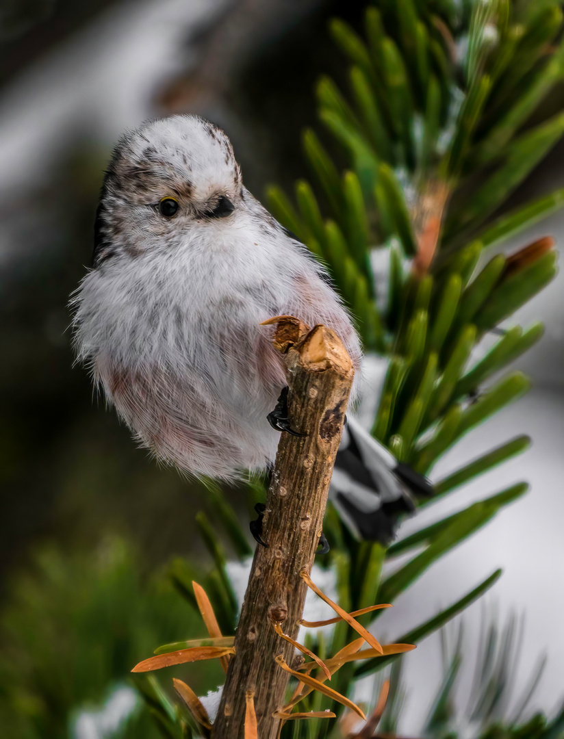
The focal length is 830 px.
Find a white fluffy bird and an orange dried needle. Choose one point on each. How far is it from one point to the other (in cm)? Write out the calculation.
White fluffy bird: pixel (211, 316), depth ≈ 16.1 cm
Orange dried needle: pixel (209, 618), depth ≈ 14.3 cm
Gap in the image plane ≈ 5.3 cm
Depth gap = 16.1 - 14.3 = 1.8 cm
Total distance = sqrt(gap in the image plane^2 + depth gap^2) = sqrt(5.3^2 + 1.8^2) = 5.6 cm
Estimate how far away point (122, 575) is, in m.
0.21
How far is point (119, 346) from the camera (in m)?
0.17
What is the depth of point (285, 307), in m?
0.17
